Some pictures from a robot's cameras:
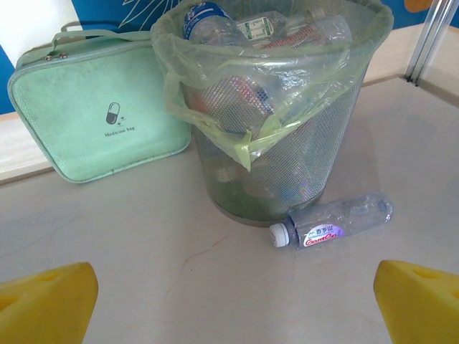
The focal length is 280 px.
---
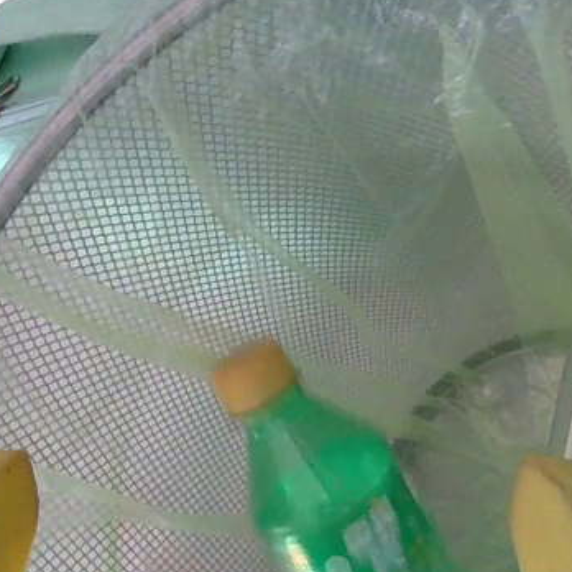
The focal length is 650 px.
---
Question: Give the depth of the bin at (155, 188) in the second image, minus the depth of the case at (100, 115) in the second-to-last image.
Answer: -27.1 cm

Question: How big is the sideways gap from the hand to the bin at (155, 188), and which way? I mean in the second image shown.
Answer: 3.6 cm left

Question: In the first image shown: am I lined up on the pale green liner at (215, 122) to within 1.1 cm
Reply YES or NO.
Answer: NO

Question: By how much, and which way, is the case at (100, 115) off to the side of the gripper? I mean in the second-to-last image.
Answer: 21.9 cm left

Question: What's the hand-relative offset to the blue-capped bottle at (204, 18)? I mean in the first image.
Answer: 3.2 cm left / 9.1 cm up / 28.8 cm forward

